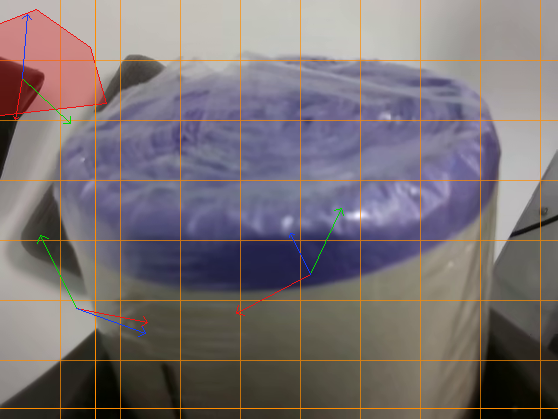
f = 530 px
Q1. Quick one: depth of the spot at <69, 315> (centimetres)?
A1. 28.0 cm.

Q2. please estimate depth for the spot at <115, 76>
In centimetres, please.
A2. 27.6 cm.

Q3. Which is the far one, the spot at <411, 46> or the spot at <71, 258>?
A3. The spot at <411, 46>.

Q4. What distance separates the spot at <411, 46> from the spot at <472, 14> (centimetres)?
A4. 4.9 cm.

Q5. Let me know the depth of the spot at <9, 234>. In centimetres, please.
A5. 27.5 cm.

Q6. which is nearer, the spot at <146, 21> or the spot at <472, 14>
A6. The spot at <146, 21>.

